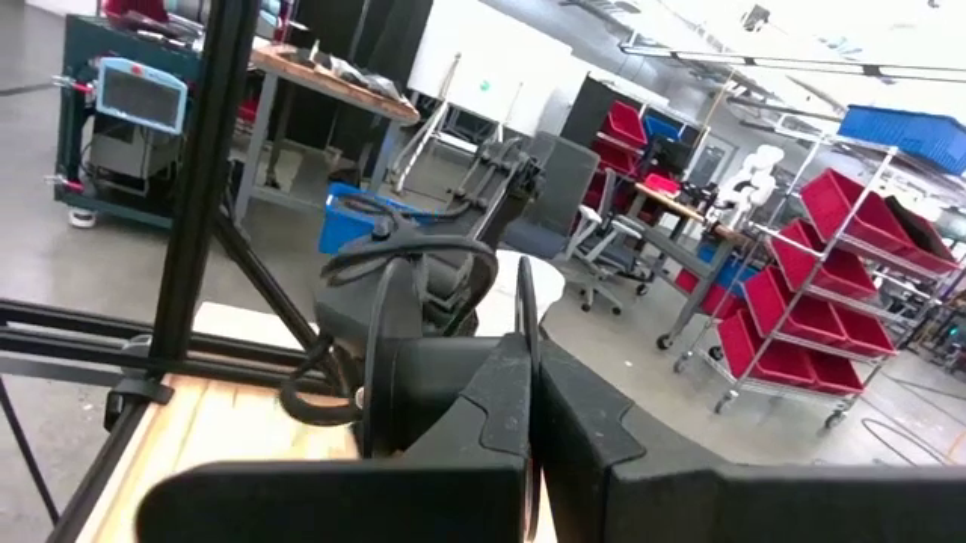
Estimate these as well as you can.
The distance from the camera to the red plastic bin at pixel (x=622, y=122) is 491.5 cm.
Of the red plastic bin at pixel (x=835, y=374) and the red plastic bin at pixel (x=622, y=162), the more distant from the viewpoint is the red plastic bin at pixel (x=622, y=162).
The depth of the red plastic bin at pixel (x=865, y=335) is 316.4 cm.
